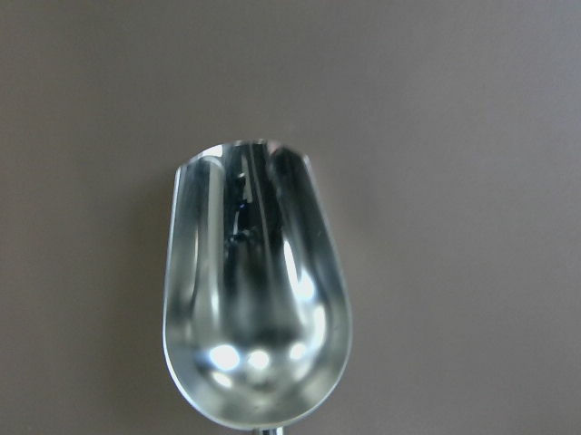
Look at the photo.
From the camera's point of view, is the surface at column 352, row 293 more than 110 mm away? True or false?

True.

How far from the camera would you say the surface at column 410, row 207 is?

About 230 mm from the camera.

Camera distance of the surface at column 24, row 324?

239 mm or so.

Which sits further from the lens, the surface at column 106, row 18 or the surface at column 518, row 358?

The farther one is the surface at column 518, row 358.

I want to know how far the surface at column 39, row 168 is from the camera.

Somewhere near 224 mm.

